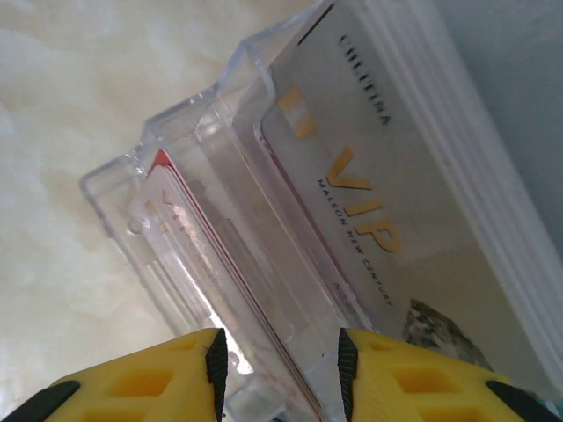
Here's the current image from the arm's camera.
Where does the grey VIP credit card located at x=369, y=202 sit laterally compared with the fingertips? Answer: Measured sideways from the fingers, the position of the grey VIP credit card located at x=369, y=202 is 1.9 cm right.
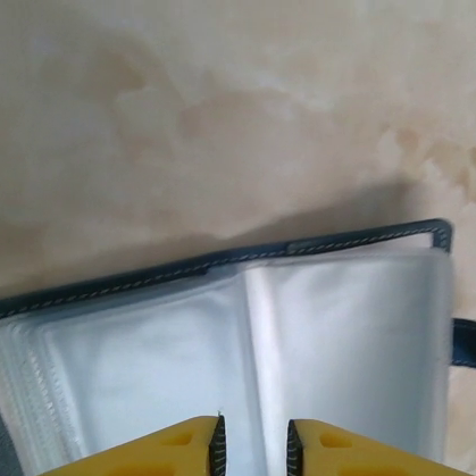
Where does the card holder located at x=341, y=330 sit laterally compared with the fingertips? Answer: Measured sideways from the fingers, the position of the card holder located at x=341, y=330 is 2.7 cm right.
